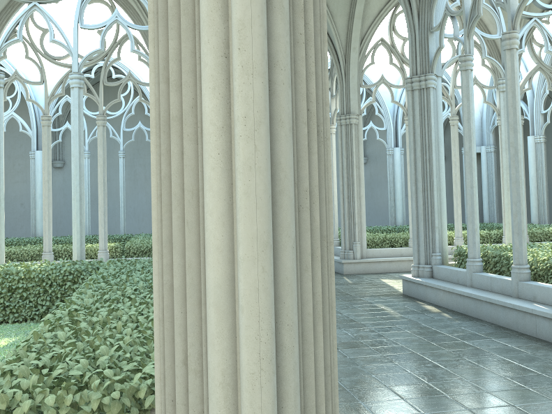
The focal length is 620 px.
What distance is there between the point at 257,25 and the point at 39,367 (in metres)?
2.38

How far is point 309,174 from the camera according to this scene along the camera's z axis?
236 cm

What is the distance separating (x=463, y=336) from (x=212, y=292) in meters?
6.43

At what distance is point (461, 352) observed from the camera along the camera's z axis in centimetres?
705

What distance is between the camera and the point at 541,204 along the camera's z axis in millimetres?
21979

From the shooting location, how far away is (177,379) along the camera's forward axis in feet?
7.41

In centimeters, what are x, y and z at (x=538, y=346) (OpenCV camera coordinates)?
(302, 160, 723)

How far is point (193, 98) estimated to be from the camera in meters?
2.25

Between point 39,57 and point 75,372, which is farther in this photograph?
point 39,57

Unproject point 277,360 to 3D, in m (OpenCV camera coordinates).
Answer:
(0.00, 0.54, 2.19)

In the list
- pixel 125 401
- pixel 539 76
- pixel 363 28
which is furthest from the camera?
pixel 539 76

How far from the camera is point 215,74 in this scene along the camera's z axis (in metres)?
2.17

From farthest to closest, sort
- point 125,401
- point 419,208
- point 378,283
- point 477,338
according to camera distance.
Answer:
point 378,283
point 419,208
point 477,338
point 125,401

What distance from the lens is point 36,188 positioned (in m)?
22.4

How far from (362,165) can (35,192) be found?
12699mm

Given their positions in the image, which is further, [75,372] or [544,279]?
[544,279]

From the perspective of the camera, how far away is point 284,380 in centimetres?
219

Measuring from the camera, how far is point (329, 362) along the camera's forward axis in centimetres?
241

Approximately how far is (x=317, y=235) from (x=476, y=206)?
26.5 ft

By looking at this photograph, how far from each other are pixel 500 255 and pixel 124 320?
715cm

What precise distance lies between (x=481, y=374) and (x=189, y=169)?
4.83m

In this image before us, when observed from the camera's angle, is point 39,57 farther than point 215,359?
Yes

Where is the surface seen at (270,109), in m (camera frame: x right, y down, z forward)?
(-0.02, -0.35, 2.20)
